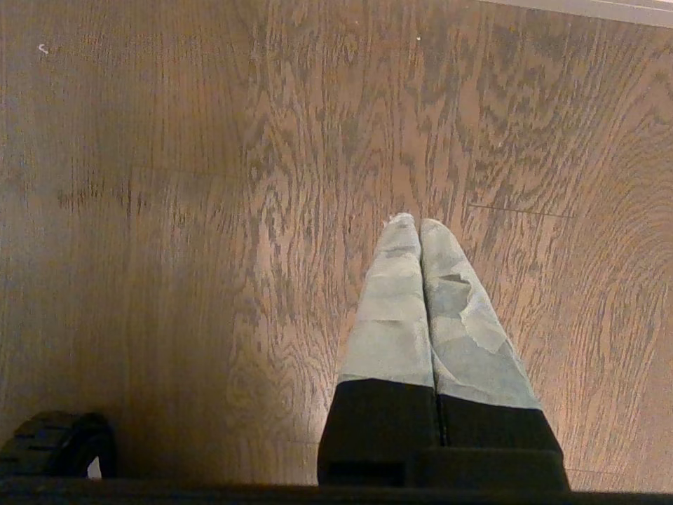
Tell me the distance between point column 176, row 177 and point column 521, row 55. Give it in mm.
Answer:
410 mm
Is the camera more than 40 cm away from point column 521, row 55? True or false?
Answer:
true
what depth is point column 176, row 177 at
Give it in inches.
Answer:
20.8 in
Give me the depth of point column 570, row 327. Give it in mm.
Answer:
533 mm
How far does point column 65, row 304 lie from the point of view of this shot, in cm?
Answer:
56.0 cm
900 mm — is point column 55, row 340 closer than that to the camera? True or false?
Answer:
true
